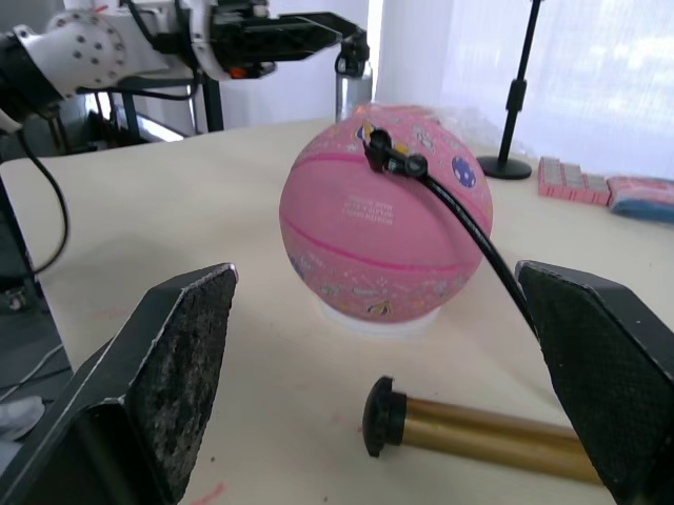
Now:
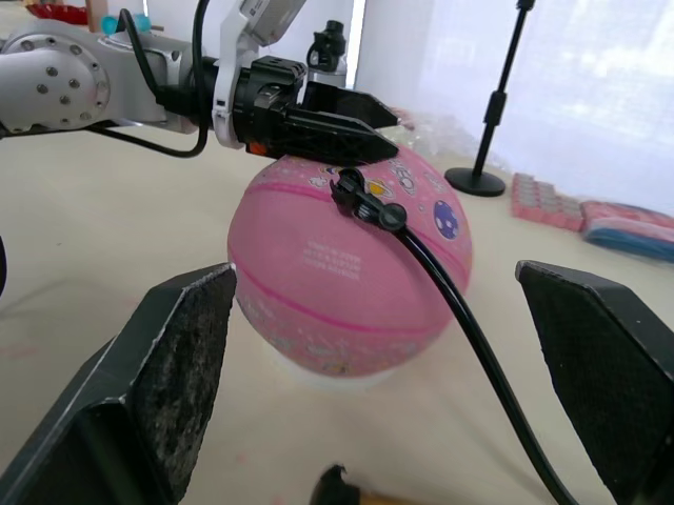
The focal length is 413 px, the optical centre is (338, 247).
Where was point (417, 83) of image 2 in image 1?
[440, 81]
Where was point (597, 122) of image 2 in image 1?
[620, 102]
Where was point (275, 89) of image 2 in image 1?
moved
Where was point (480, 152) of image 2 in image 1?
[505, 136]
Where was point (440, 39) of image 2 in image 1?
[460, 36]
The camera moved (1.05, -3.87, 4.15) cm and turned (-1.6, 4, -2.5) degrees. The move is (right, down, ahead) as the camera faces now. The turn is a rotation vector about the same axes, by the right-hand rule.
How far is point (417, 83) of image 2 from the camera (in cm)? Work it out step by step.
In image 1: (440, 81)
Lens distortion: small
Corrected for the turn = (440, 81) rotated by (1.6, -4, 2.5) degrees = (418, 74)
Disparity in y = 74 - 83 = -9 px, too small to triangulate
Estimated depth ≈ 92.9 cm
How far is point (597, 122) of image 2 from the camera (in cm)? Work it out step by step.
In image 1: (620, 102)
Lens distortion: small
Corrected for the turn = (620, 102) rotated by (1.6, -4, 2.5) degrees = (588, 107)
Disparity in y = 107 - 122 = -15 px
Pixels from centre = 107 - 247 = -140 px
Depth = (focal length × move down - pixels from centre × move ahead) / disparity = (413 × (-3.87) - (-140) × 4.15) / (-15) = (-1598.31 - (-581)) / (-15) = -1017.31 / (-15) = 67.8 cm
